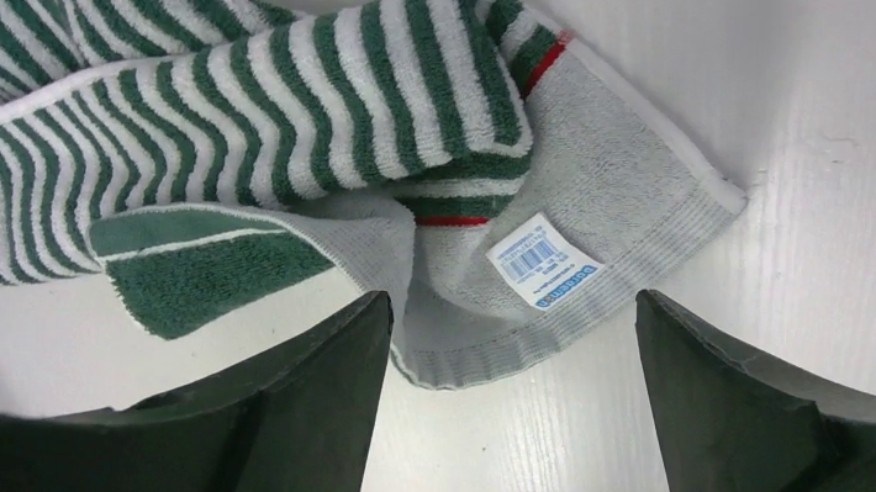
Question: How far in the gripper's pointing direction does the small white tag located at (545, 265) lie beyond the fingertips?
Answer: 4.8 cm

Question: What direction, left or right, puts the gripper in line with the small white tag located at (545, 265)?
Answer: right

